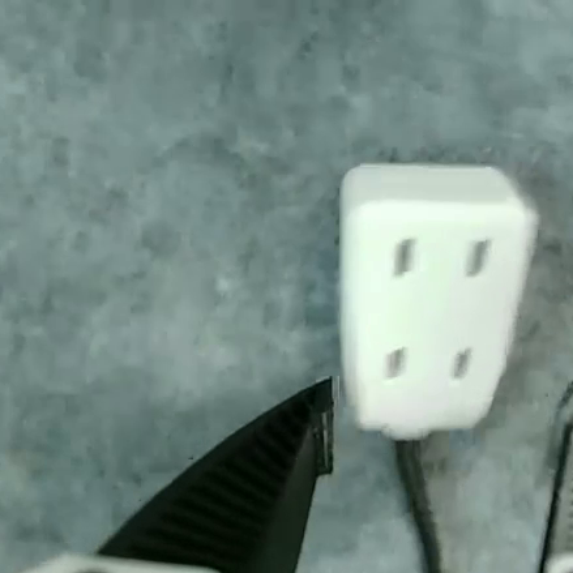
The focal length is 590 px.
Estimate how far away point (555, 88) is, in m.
0.102
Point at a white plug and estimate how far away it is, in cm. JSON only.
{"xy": [436, 238], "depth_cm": 9.5}
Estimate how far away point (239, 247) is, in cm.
11.3
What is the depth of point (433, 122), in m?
0.104
